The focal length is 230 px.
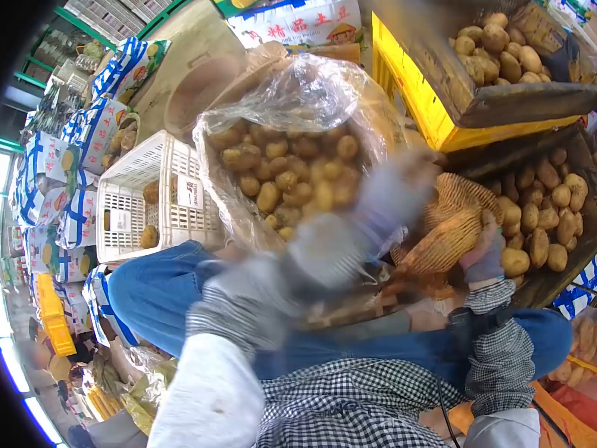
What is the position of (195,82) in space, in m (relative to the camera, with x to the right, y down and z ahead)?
(-0.503, -0.644, 0.842)

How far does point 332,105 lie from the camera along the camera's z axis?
0.51 metres

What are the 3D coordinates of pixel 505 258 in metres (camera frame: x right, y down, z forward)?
(0.553, 0.096, 0.428)

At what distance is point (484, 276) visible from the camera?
244 mm

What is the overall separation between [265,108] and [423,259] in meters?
0.50

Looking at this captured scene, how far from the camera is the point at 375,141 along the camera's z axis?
0.41 meters

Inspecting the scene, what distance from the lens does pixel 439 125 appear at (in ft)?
1.18

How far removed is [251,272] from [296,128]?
42.6 centimetres

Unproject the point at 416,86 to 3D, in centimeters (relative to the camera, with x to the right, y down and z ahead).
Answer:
(25.1, -31.2, 39.4)

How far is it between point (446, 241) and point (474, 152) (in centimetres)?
37.3

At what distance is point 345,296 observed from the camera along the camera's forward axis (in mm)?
614

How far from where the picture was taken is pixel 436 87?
289mm

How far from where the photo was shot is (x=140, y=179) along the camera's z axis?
32.90 inches

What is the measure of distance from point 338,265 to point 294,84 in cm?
50.8

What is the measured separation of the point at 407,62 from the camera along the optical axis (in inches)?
15.28

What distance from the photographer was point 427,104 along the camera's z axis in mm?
379
